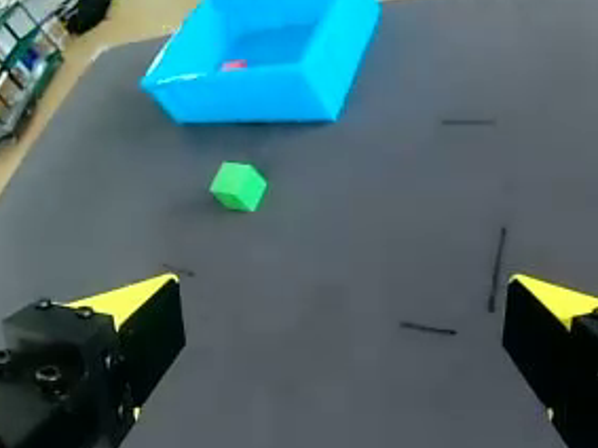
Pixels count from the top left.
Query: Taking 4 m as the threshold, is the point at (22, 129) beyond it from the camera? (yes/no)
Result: No
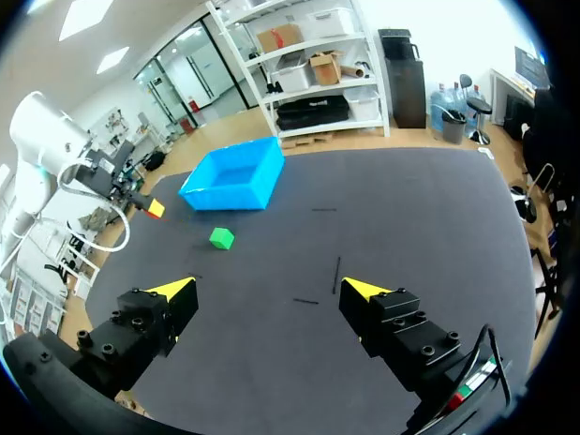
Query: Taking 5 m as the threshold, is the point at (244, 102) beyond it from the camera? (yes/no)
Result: No
